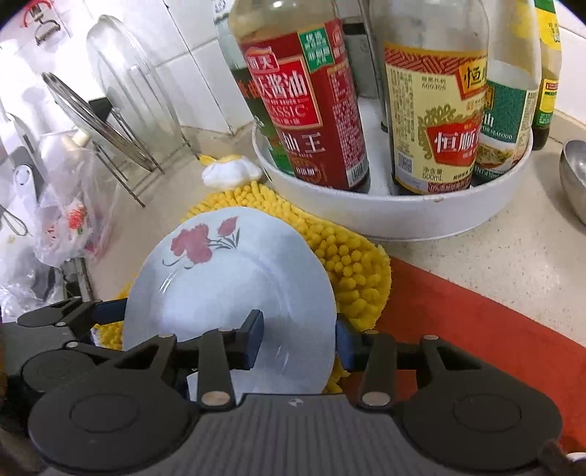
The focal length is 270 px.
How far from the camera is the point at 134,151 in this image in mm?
285

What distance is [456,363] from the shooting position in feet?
0.23

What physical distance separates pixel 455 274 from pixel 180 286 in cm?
19.7

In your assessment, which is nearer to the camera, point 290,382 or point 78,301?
point 290,382

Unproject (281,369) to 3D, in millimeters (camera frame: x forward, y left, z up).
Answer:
(126, 7, -57)

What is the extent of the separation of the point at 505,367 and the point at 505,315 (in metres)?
0.04

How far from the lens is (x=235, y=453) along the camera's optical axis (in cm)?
4.0

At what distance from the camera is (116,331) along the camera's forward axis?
21.5 centimetres

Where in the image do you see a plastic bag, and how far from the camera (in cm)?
[70, 220], 29.6 cm

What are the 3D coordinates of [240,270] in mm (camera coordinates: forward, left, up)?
(157, 32, -9)

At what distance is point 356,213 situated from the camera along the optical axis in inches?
7.19

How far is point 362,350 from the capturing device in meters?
0.09

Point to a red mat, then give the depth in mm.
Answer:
(476, 311), 154 mm

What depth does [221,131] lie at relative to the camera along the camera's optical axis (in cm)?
32.6

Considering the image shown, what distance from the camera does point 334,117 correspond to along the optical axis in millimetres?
149

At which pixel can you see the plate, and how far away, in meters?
(227,286), 0.159 meters

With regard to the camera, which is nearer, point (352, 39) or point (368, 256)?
point (368, 256)

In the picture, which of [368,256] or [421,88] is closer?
[421,88]

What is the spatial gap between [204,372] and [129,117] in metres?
0.39

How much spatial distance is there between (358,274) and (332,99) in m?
0.11
